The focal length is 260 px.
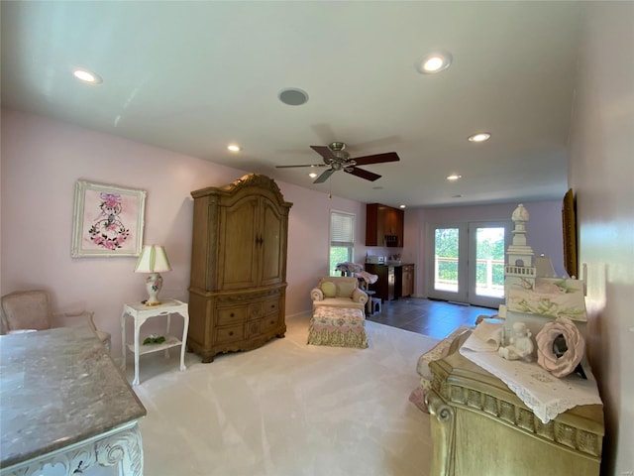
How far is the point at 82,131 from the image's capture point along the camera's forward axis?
8.59ft

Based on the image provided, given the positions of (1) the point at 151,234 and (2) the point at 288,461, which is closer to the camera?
(2) the point at 288,461

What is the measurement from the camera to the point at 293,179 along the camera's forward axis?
444cm

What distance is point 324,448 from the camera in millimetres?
1751

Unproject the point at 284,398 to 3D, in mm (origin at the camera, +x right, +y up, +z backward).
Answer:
(-284, -1410, -2305)

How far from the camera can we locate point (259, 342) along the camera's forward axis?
3.40 meters

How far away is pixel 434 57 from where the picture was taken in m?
1.49

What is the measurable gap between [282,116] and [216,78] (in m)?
0.62

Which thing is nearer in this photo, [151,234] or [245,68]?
[245,68]

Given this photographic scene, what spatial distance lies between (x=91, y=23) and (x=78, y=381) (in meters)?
1.72

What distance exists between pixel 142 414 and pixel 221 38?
5.69 feet

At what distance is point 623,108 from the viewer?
69cm

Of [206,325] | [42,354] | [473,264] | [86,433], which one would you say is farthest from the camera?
[473,264]

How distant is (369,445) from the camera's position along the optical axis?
5.85ft

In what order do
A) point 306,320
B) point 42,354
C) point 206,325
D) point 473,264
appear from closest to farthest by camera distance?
point 42,354 < point 206,325 < point 306,320 < point 473,264

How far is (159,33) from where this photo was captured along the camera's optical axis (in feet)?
4.59

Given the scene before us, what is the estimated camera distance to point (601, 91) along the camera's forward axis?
941 mm

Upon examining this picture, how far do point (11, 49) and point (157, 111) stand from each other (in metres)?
0.82

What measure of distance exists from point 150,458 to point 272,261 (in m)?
2.35

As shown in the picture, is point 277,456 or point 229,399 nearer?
point 277,456

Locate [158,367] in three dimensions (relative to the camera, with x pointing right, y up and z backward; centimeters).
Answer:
(-171, -139, -282)

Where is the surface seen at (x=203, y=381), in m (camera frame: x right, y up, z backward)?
(-1.11, -1.40, -2.55)

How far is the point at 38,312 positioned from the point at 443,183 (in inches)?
206
